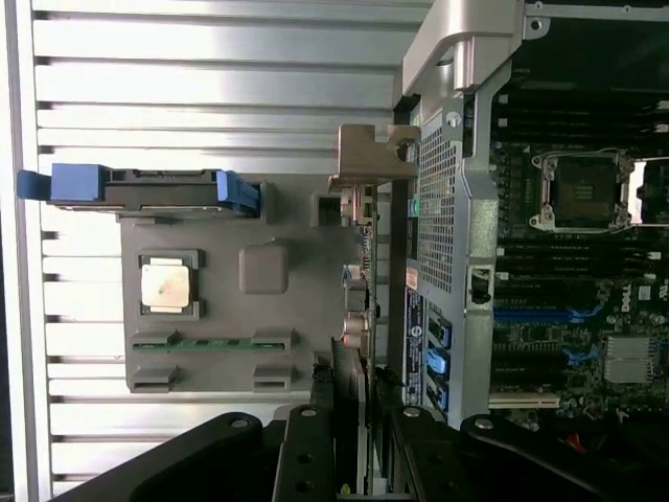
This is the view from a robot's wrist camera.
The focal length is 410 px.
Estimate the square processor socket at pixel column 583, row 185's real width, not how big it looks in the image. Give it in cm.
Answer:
The square processor socket at pixel column 583, row 185 is approximately 8.1 cm in width.
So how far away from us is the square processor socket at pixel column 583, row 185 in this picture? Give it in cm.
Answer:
The estimated depth of the square processor socket at pixel column 583, row 185 from the camera is 37.8 cm.
